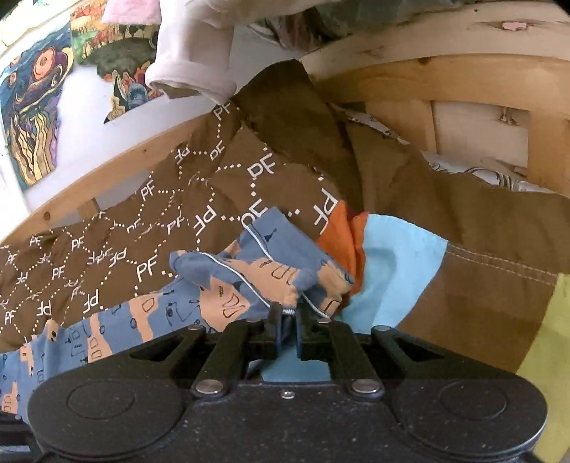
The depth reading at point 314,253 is 0.194 m.
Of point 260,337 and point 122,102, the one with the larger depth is point 122,102.
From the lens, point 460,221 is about 0.128 m away.
